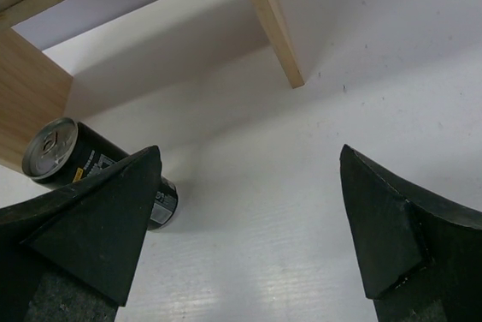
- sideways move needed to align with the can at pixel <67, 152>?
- Around 14.0 cm to the left.
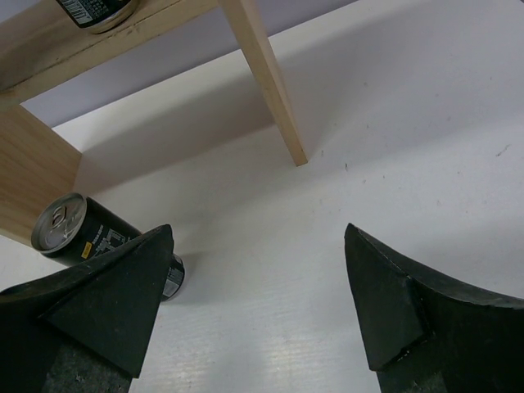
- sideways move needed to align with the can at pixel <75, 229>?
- Around 14.1 cm to the left.
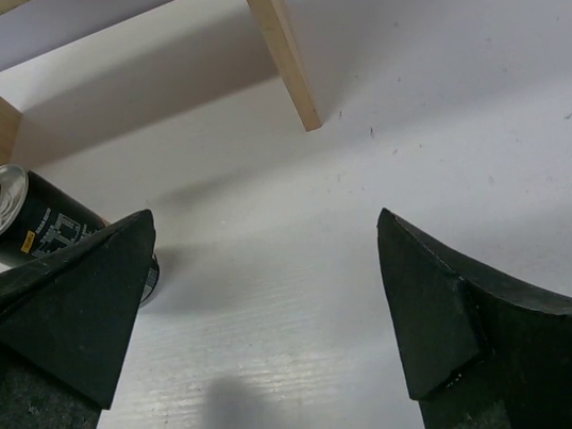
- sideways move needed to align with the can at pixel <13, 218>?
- Around 14.5 cm to the left.
